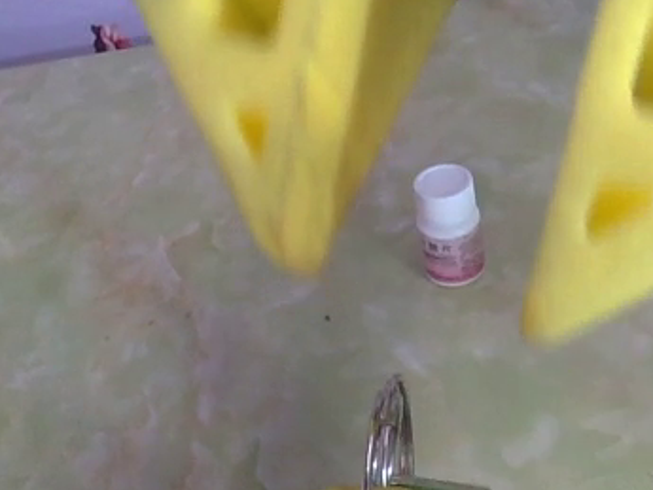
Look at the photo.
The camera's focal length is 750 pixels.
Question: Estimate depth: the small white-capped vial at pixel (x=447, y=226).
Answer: The camera is 31.8 cm from the small white-capped vial at pixel (x=447, y=226).

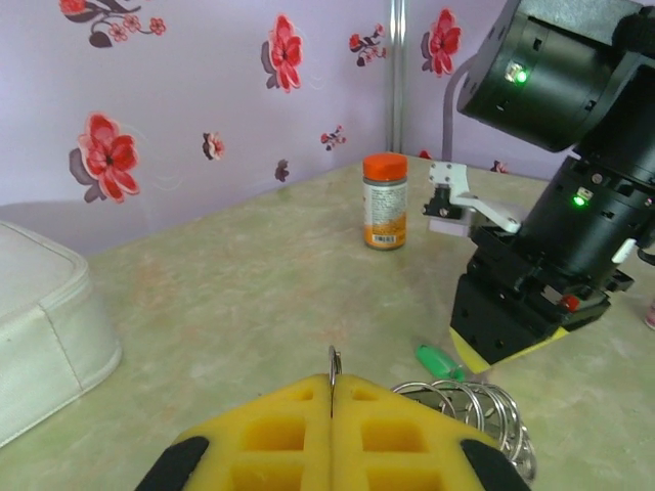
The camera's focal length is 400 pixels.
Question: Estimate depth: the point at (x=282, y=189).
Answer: The camera is 72.1 cm from the point at (x=282, y=189).

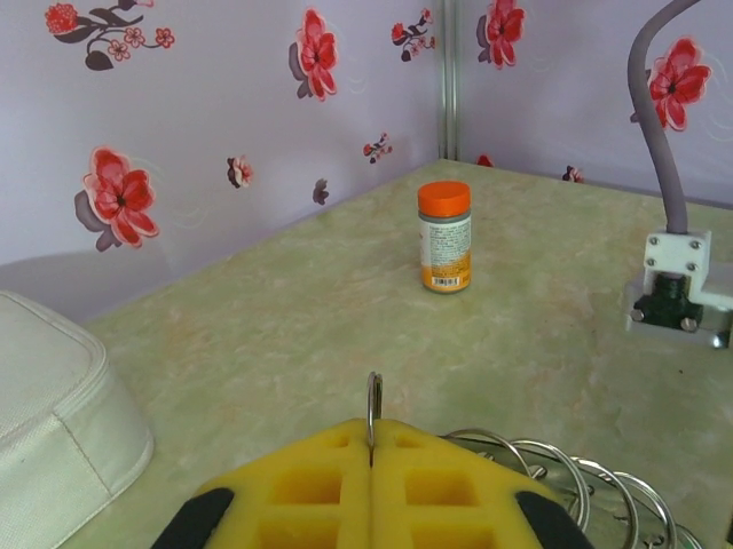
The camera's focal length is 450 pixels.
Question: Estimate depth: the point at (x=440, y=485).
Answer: The camera is 7.2 cm from the point at (x=440, y=485).

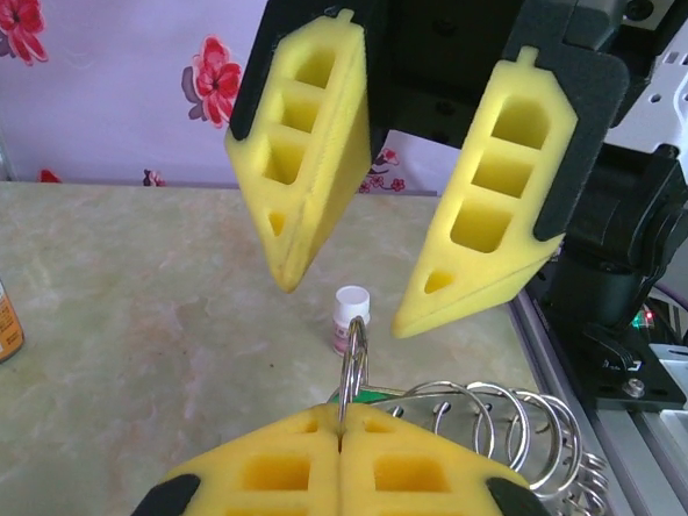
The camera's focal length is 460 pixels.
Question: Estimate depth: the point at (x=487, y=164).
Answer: The camera is 9.8 cm from the point at (x=487, y=164).

